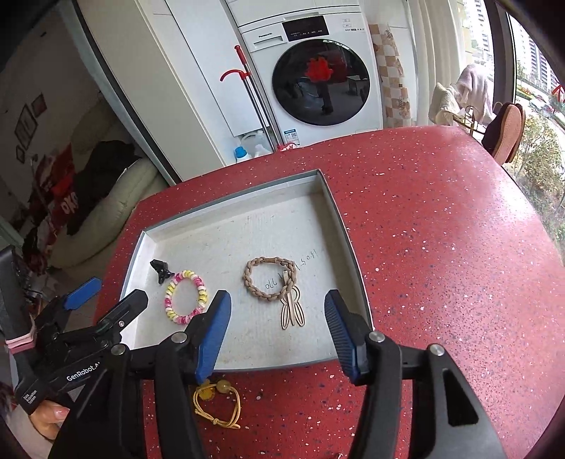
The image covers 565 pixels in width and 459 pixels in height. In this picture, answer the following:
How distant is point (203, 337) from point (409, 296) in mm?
177

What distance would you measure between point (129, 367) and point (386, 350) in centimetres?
9.6

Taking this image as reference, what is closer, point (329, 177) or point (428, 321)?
point (428, 321)

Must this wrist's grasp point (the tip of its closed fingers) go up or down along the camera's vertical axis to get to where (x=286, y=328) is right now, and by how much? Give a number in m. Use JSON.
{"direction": "down", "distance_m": 0.043}

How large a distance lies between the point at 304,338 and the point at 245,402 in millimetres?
84

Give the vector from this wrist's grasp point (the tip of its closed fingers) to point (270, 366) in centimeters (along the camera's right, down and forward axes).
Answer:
(-0.7, 7.5, 4.1)

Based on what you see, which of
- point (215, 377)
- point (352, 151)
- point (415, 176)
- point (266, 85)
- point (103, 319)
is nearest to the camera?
point (103, 319)

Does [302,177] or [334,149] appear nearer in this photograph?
[302,177]

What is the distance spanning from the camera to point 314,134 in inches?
43.44

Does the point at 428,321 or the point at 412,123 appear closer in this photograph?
the point at 428,321

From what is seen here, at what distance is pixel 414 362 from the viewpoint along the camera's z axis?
0.199 ft

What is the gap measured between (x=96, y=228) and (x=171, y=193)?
0.74m

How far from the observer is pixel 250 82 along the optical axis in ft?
2.37

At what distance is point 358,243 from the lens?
0.723 ft

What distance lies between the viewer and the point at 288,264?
0.21 meters

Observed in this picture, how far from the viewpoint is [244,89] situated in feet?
3.03

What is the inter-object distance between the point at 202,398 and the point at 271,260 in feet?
0.53

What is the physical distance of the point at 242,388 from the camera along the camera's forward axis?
16.5cm

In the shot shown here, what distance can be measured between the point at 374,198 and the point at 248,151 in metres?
1.05

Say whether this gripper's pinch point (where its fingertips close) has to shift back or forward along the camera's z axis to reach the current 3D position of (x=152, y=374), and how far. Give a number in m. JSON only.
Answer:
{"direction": "back", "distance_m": 0.068}

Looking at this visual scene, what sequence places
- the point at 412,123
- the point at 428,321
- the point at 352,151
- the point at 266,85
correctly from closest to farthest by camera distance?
the point at 428,321 → the point at 352,151 → the point at 266,85 → the point at 412,123

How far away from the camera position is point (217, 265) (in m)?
0.26

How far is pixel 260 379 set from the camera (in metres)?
0.17

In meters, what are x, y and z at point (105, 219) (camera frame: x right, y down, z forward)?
(-0.782, -0.101, 0.758)

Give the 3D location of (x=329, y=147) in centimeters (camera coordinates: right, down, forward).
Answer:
(9.2, -16.3, 34.2)

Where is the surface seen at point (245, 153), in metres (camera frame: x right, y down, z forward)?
(-0.170, -0.485, 1.121)

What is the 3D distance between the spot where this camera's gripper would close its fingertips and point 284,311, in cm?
7.3
